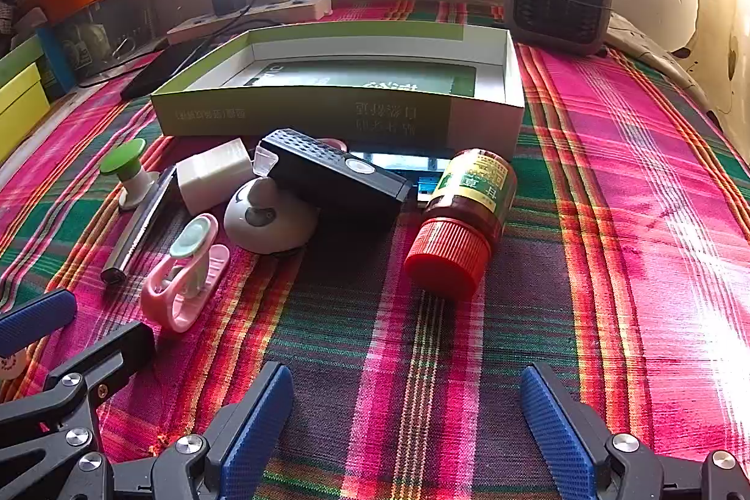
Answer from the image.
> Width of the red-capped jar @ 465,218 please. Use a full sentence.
The true width of the red-capped jar @ 465,218 is 2.9 cm.
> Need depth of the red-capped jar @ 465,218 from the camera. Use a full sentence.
Along the camera's viewing axis, the red-capped jar @ 465,218 is 12.8 cm out.
